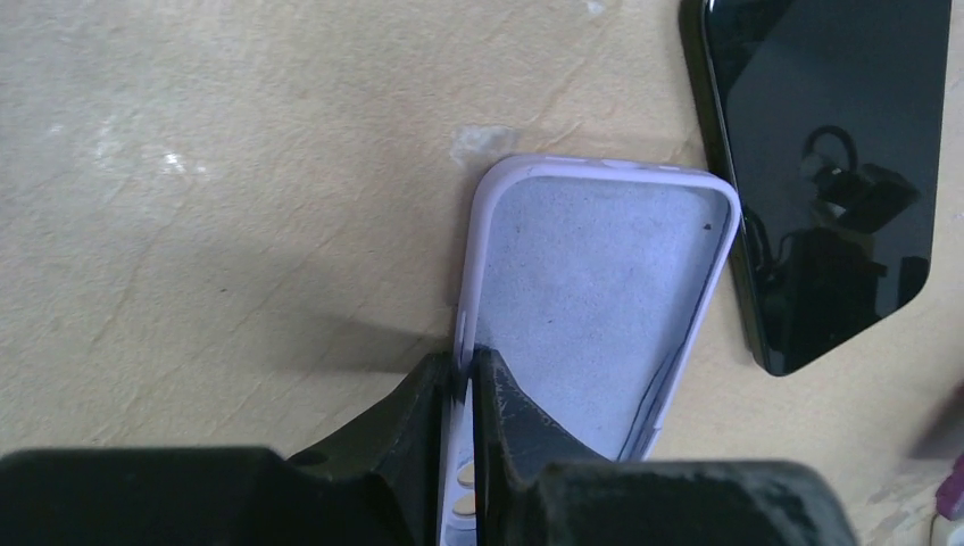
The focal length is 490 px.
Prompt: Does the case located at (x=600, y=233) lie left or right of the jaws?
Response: right

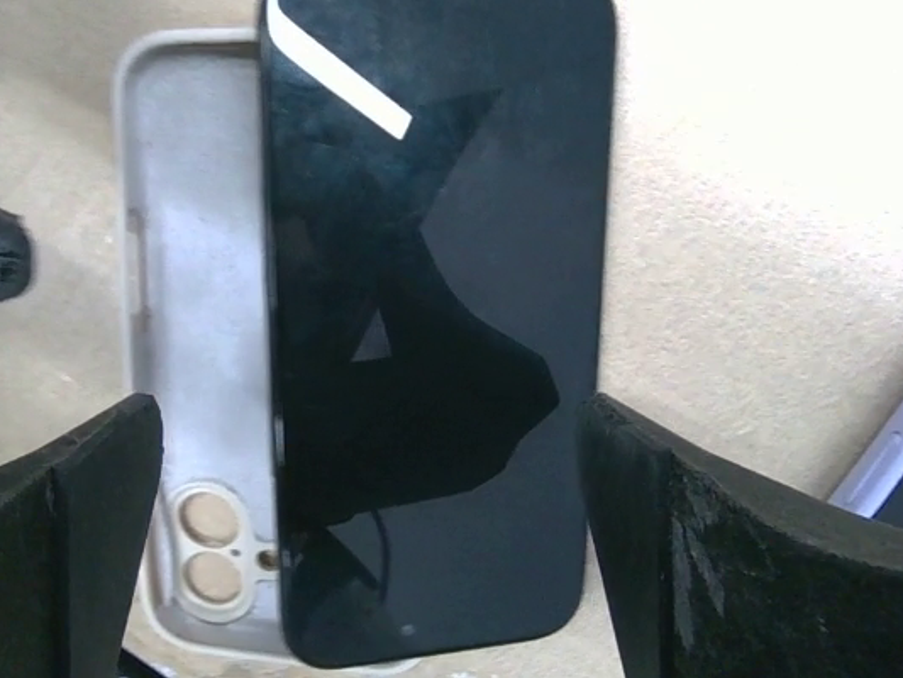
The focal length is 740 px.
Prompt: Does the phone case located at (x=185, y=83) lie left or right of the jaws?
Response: left

